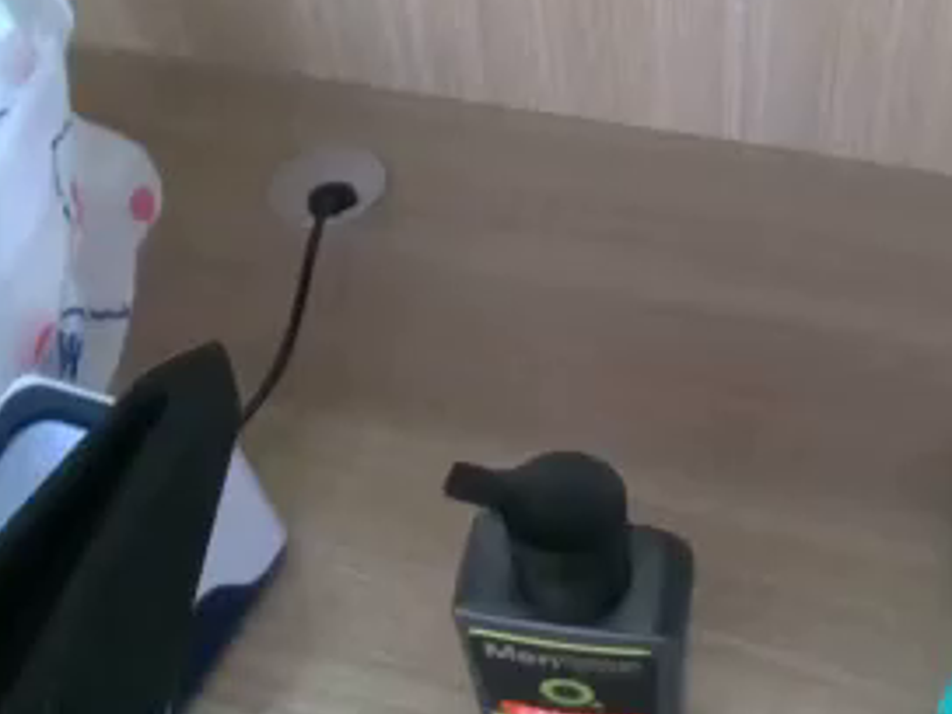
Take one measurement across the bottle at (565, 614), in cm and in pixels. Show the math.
Actual size ≈ 6.4 cm
Edges: (456, 614), (687, 614)
Size in the image = 687 − 456 = 231 px
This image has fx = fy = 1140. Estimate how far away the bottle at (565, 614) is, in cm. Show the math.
Depth = focal length × actual size / size in the image = 1140 × 6.4 / 231 = 31.6 cm
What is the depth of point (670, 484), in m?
0.464
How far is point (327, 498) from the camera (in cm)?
46.1
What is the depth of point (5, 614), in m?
0.087
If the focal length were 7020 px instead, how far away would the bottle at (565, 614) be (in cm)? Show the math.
Depth = focal length × actual size / size in the image = 7020 × 6.4 / 231 = 194.5 cm
